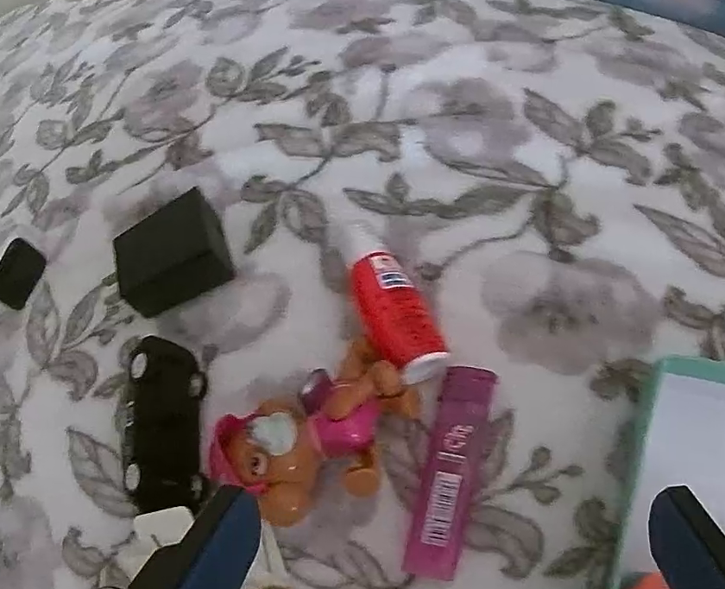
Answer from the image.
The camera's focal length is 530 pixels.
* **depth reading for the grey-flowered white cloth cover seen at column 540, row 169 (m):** 0.248
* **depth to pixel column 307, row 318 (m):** 0.230
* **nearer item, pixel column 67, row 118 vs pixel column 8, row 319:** pixel column 8, row 319
